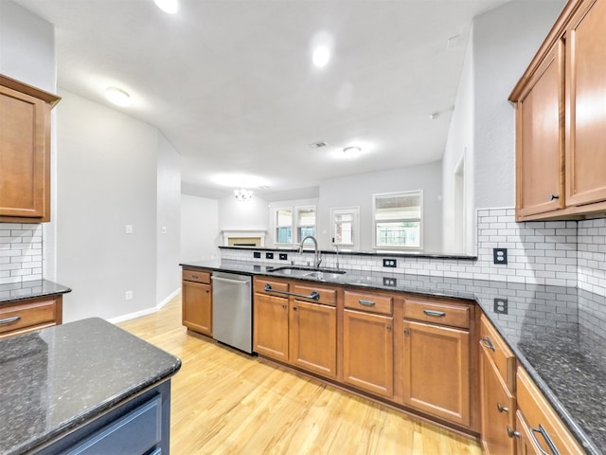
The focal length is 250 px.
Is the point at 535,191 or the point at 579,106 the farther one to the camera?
the point at 535,191

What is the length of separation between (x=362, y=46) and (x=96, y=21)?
2.07 metres

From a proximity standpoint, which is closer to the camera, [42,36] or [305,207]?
[42,36]

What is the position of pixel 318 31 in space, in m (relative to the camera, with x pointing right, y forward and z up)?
(0.12, 1.95, 1.52)

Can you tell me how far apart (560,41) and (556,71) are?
130 mm

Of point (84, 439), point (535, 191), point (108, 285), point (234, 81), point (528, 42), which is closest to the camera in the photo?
point (84, 439)

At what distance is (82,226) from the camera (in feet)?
9.95

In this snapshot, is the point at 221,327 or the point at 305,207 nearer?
the point at 221,327

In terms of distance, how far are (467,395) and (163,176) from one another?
451 centimetres

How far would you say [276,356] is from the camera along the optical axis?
89.7 inches

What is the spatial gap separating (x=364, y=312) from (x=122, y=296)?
3.32m

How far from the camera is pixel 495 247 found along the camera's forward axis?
1830 millimetres

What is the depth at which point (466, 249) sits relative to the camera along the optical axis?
2.12m

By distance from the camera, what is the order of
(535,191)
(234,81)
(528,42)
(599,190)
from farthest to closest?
1. (234,81)
2. (528,42)
3. (535,191)
4. (599,190)

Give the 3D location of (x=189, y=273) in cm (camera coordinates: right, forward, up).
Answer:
(-134, 295, -54)

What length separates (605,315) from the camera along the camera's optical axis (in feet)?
3.83

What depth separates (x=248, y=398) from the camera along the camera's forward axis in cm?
190

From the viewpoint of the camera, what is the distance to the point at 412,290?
1.64 m

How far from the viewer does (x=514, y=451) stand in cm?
92

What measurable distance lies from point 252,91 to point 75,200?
246 cm

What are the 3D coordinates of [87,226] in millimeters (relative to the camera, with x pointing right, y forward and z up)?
(-2651, 3070, 17)

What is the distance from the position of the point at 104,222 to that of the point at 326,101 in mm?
3183

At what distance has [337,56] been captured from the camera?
7.26 ft
